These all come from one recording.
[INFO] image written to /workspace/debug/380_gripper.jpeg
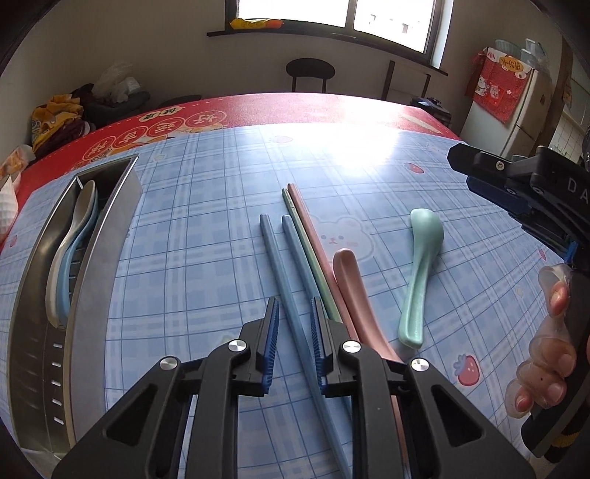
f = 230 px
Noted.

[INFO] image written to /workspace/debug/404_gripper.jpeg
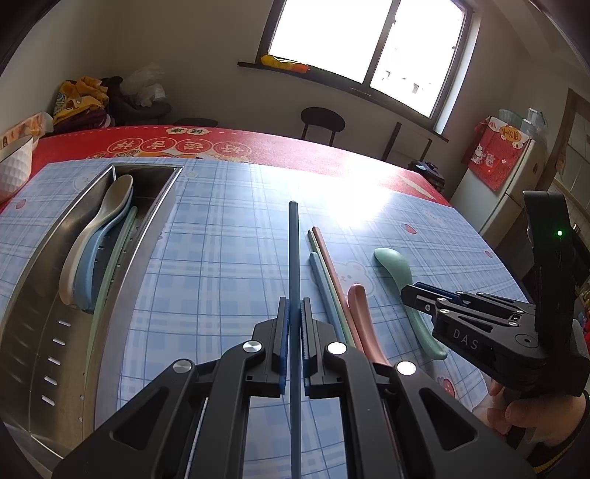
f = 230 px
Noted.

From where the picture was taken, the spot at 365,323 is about 16.4 centimeters away.
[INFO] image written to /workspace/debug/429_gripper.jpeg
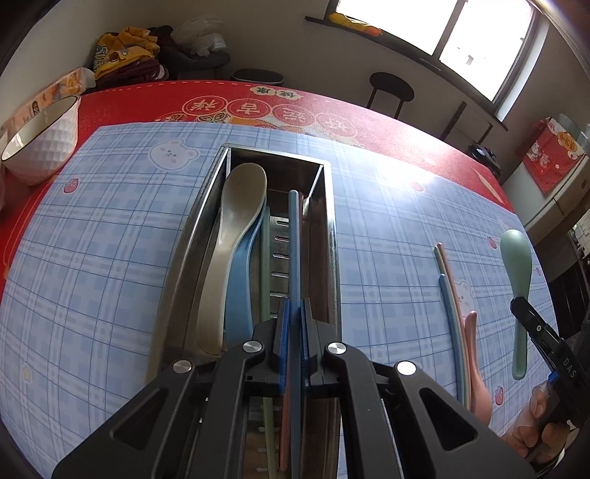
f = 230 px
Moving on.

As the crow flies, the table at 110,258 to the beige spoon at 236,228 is 10.9 centimeters.
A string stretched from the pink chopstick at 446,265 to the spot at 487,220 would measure 23.8 centimeters.
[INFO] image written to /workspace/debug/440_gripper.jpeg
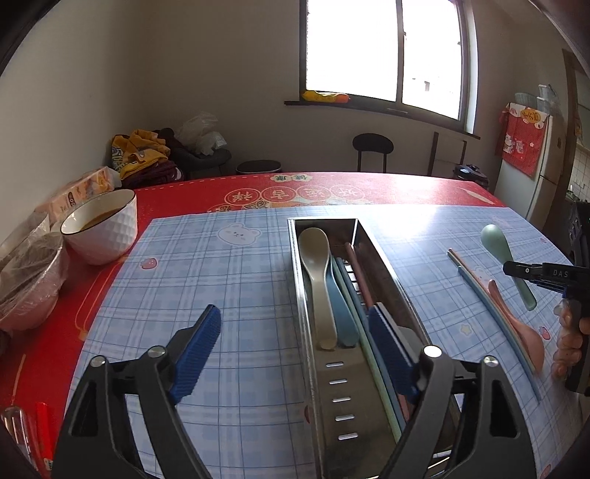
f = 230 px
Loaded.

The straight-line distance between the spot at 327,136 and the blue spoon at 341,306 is 118.8 centimeters.
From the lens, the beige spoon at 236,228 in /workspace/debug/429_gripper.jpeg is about 15.7 centimeters away.
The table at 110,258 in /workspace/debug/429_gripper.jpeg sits 13.8 centimeters from the camera.
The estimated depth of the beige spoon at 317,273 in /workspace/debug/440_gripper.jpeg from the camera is 22.7 centimeters.
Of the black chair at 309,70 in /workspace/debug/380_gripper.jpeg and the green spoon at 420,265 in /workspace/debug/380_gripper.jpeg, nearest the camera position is the green spoon.
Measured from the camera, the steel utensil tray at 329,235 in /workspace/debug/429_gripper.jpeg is 14.6 centimeters away.
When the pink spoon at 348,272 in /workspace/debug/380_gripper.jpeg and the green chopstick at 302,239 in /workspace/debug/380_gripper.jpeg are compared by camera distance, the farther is the green chopstick.
